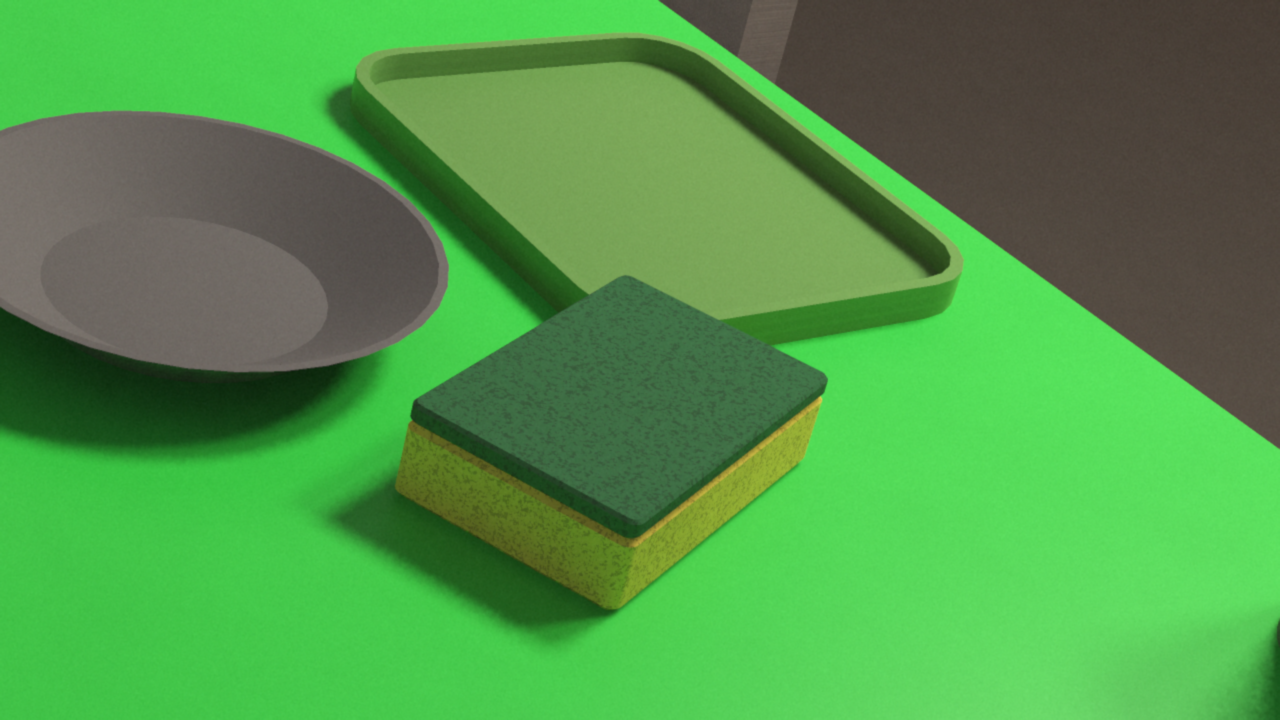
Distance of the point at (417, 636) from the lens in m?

0.596 m

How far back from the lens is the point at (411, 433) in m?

0.634 m

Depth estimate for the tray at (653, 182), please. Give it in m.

0.835 m

